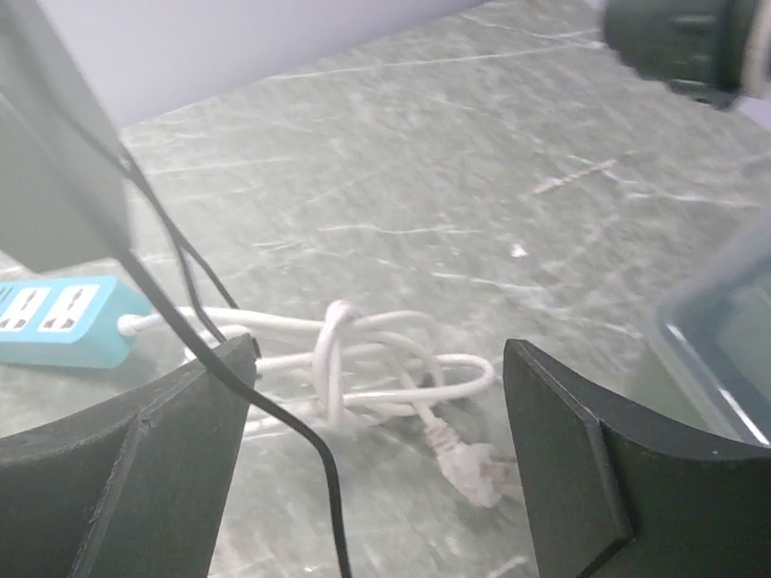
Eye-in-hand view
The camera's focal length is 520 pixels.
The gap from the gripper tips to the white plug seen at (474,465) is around 17.6 cm.
